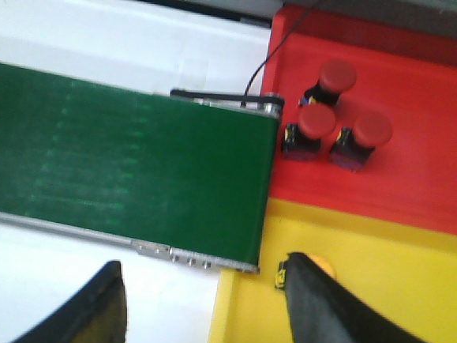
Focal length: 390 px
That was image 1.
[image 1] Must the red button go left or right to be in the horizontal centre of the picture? left
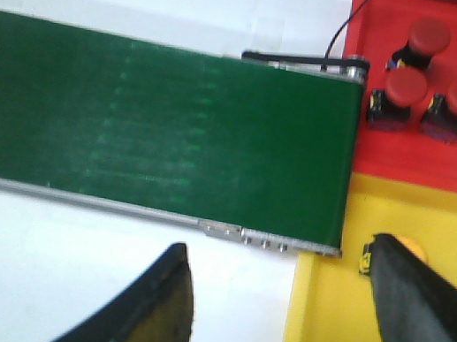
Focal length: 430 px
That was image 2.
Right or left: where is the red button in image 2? right
